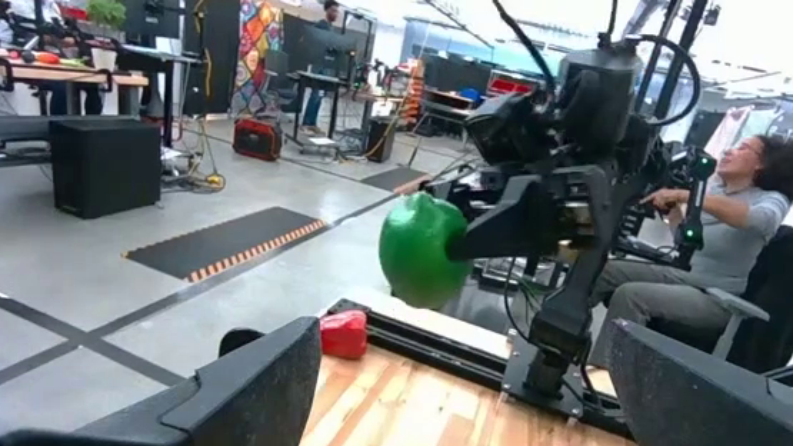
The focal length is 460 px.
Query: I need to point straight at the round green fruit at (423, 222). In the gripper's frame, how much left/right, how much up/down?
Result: left: 16 millimeters / down: 28 millimeters
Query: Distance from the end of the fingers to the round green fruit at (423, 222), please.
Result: approx 214 millimeters
